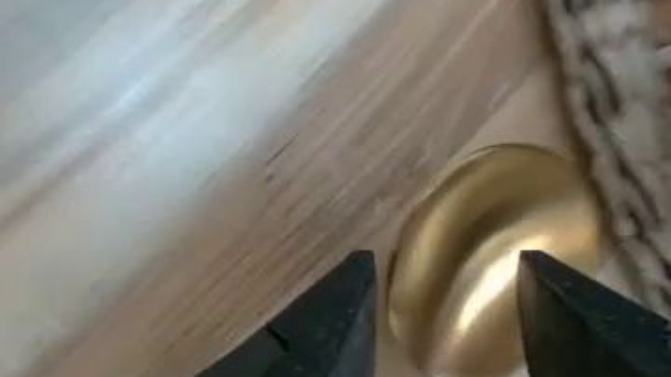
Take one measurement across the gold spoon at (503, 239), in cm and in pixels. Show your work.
True size ≈ 5.6 cm
Opposite edges: (411, 356), (567, 160)
Apparent size = sqrt((567 - 411)^2 + (356 - 160)^2) = 251 px
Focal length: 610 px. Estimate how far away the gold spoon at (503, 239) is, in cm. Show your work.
Depth = focal length * true size / apparent size = 610 * 5.6 / 251 = 13.6 cm
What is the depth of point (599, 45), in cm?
14.2
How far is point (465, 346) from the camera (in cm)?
12.5
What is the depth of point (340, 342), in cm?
7.0
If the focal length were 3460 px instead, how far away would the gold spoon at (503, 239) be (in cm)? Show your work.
Depth = focal length * true size / apparent size = 3460 * 5.6 / 251 = 77.2 cm
